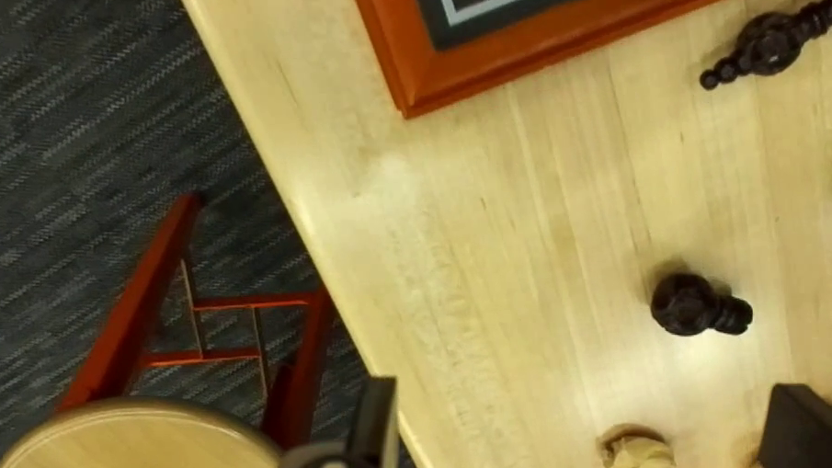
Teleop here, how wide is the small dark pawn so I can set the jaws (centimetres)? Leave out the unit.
2.3

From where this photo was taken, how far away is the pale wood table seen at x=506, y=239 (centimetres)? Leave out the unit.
27.1

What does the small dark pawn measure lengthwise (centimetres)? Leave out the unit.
4.1

